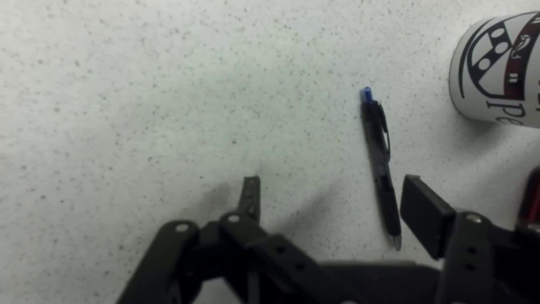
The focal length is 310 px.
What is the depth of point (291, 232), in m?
0.217
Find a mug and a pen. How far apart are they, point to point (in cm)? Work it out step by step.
Mug: pixel (489, 76), depth ~ 20.9 cm
Pen: pixel (379, 169), depth ~ 23.1 cm
Difference in the image plane ~ 9.2 cm
Depth difference = 23.1 - 20.9 = 2.2 cm
Total distance = sqrt(difference in the image plane**2 + depth difference**2) = sqrt(9.2**2 + 2.2**2) = 9.5 cm
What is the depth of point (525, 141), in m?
0.301
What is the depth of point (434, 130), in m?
0.249
